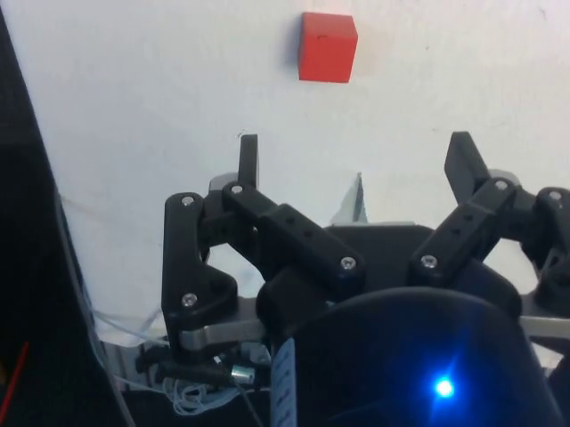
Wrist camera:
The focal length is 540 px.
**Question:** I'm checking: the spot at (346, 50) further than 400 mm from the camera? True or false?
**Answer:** True.

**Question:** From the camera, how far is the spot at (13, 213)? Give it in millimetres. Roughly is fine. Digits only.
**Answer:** 1051

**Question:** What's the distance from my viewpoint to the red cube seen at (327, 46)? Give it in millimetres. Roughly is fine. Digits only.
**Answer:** 512

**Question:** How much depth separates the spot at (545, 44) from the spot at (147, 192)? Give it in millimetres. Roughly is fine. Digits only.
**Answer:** 117

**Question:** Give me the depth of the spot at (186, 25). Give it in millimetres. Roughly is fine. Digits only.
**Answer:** 547

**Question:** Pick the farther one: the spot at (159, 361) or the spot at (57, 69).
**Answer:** spot at (159, 361)

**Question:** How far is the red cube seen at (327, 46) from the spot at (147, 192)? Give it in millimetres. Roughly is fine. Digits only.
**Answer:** 306

